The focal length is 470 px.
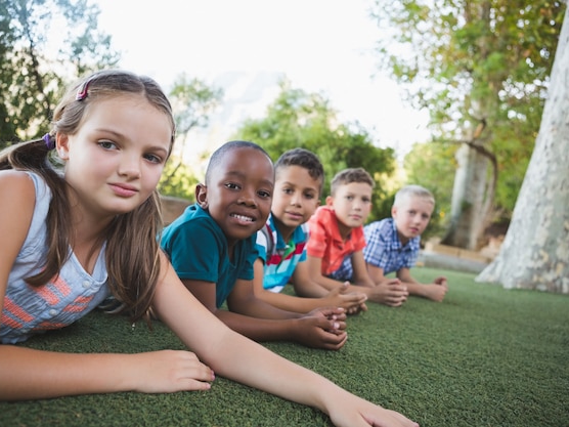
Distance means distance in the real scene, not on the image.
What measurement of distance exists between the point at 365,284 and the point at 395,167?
6376mm

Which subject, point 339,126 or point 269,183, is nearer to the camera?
point 269,183

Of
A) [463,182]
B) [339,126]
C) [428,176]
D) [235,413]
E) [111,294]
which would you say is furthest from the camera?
[428,176]

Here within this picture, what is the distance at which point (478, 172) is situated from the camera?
14246 mm

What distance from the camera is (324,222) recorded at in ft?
13.3

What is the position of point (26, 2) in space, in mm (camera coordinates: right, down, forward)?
(-1949, -1590, 3524)

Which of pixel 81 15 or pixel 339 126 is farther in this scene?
pixel 339 126

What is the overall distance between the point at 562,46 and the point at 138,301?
7.28 meters

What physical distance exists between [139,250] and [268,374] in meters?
0.63

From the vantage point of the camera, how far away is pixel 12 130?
3643mm

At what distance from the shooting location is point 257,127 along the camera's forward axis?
972cm

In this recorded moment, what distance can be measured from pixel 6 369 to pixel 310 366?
1084 mm

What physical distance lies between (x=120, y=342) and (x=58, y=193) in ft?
2.35

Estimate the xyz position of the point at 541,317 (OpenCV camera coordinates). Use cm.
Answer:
(211, 86, 396)

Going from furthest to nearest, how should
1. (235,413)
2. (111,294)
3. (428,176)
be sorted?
(428,176) > (111,294) > (235,413)

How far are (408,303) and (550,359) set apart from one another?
155 cm

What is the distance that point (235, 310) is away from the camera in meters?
2.57

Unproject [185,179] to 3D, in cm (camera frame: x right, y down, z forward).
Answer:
(-143, -49, 681)

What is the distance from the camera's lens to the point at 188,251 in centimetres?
212

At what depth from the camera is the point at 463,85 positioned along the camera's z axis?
13.6m

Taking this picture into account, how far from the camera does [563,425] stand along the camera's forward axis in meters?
1.59

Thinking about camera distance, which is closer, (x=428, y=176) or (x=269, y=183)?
(x=269, y=183)

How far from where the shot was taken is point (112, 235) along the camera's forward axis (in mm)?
1692
